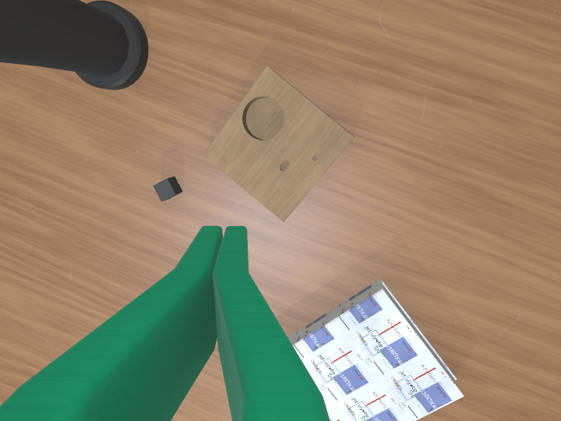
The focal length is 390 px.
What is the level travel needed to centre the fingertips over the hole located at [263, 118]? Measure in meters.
0.08 meters
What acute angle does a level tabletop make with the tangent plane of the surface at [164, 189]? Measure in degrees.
0°
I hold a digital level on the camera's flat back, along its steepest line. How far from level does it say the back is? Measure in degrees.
15°
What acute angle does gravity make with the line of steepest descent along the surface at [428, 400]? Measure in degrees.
90°
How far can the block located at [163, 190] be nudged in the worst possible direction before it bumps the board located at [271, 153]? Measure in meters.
0.05 meters
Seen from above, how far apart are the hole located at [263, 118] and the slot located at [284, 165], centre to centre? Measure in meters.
0.05 meters
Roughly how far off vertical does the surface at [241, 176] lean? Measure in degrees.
90°
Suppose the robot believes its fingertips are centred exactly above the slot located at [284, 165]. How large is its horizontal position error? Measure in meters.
0.04 meters
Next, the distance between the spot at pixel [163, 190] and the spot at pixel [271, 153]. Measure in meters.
0.13 meters
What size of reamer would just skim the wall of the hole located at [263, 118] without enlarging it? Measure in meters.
0.04 meters
